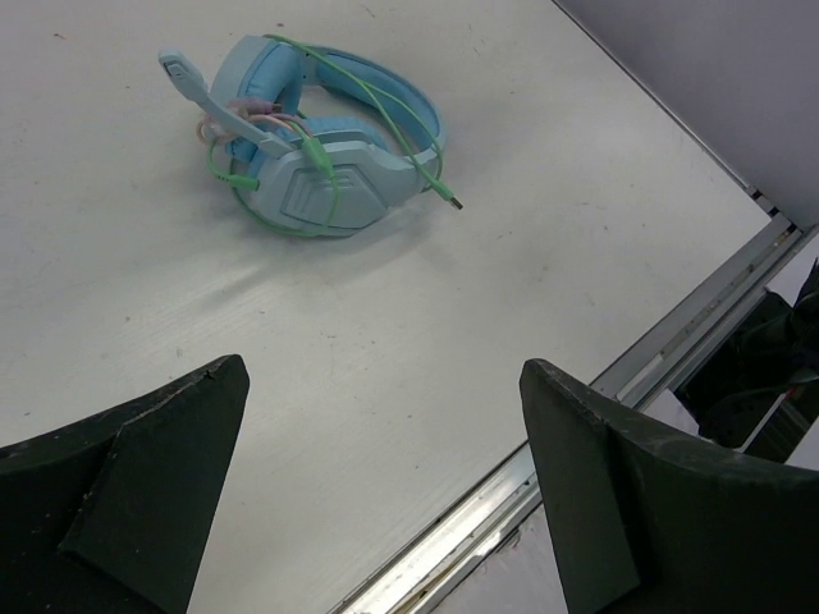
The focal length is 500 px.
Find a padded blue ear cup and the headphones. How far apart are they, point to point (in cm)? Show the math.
Padded blue ear cup: at (271, 79), depth ≈ 36.5 cm
Headphones: at (323, 175), depth ≈ 35.5 cm
Difference across the image ≈ 8.4 cm
Depth difference = 36.5 - 35.5 = 1.0 cm
Total distance = √(difference across the image² + depth difference²) = √(8.4² + 1.0²) = 8.5 cm
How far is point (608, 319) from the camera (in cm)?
47.7
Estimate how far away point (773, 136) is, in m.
0.623
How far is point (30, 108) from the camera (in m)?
0.412
